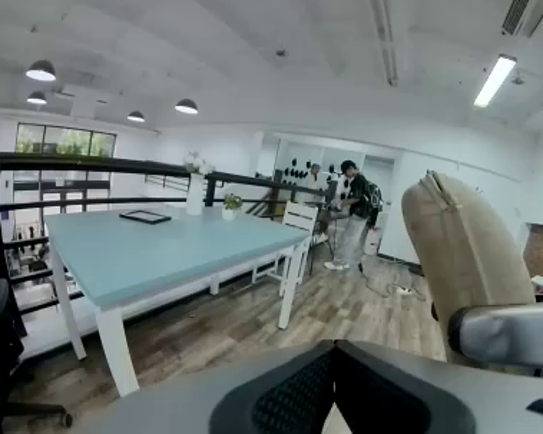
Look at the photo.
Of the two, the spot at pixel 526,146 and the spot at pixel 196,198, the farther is the spot at pixel 526,146.
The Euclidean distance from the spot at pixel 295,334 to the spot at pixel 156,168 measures 1.5 metres.
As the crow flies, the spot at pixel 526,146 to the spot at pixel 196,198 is 4.9 metres.
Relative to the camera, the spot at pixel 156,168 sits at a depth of 1.4 metres.
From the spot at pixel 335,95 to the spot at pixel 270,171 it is 2.7 metres.
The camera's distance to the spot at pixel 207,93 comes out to 5.5 metres.
